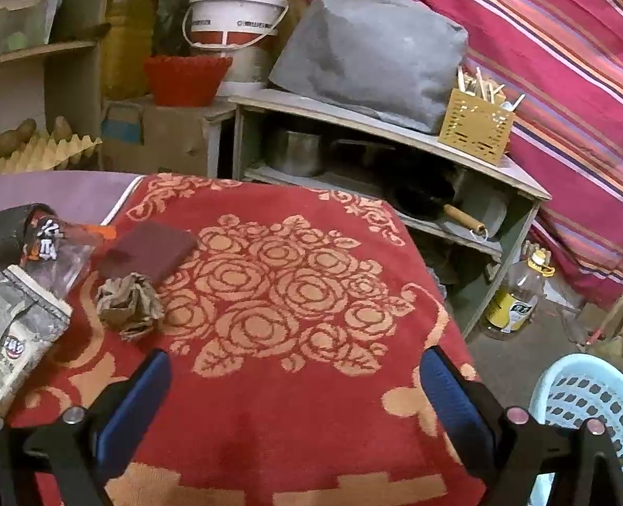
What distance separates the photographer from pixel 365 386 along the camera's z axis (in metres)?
0.200

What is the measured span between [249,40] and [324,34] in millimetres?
229

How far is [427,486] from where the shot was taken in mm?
143

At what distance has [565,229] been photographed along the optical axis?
0.939 metres

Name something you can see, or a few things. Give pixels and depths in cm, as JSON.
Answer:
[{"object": "red cloth", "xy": [293, 332], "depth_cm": 22.9}]

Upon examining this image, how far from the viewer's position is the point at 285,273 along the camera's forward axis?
11.17 inches

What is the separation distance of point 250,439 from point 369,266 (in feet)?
0.659

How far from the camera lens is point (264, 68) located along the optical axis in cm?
84.6

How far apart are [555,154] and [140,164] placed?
1.254 meters

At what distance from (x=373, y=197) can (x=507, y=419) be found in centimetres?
78.2

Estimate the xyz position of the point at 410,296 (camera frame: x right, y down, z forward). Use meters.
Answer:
(0.090, 0.039, 0.281)

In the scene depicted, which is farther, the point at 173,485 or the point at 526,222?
the point at 526,222

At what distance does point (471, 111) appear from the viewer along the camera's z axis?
590mm

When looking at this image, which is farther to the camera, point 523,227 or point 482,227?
point 523,227

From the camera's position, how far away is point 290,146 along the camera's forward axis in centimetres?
80.3

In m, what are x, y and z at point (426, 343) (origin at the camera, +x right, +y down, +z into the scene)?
(0.092, 0.072, 0.237)

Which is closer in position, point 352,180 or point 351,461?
point 351,461

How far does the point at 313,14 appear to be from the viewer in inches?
26.55
